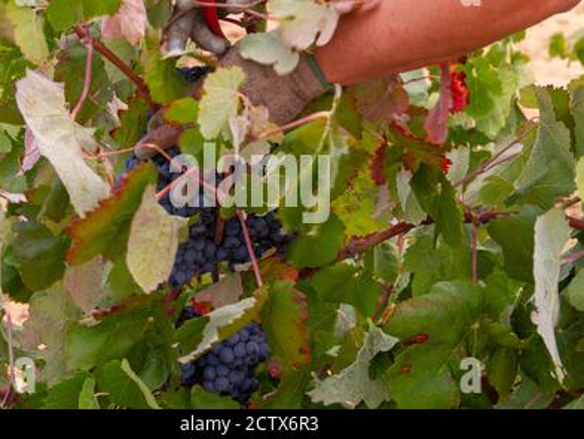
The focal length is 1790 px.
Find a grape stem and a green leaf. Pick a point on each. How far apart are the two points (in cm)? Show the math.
Grape stem: pixel (250, 247), depth ~ 156.7 cm
Green leaf: pixel (153, 243), depth ~ 147.2 cm
Gap across the image ~ 8.0 cm
Depth gap = 156.7 - 147.2 = 9.5 cm
Total distance = sqrt(gap across the image**2 + depth gap**2) = sqrt(8.0**2 + 9.5**2) = 12.4 cm
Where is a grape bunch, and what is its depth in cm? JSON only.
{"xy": [231, 365], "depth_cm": 154.9}
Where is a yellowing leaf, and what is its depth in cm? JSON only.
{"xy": [549, 279], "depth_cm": 157.4}
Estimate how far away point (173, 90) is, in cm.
163.1
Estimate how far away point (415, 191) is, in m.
1.68
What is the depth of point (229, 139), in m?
1.50
